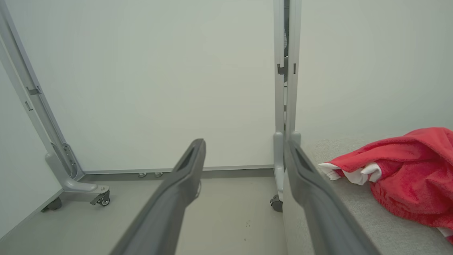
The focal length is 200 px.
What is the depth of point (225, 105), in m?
0.766
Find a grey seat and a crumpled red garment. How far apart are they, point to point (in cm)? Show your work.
Grey seat: at (398, 235), depth ≈ 23.9 cm
Crumpled red garment: at (423, 185), depth ≈ 22.0 cm
Offset across the image ≈ 7.0 cm
Depth offset = 23.9 − 22.0 = 1.9 cm
Straight-line distance = √(offset across the image² + depth offset²) = √(7.0² + 1.9²) = 7.3 cm
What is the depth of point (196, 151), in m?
0.100
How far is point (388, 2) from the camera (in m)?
0.585
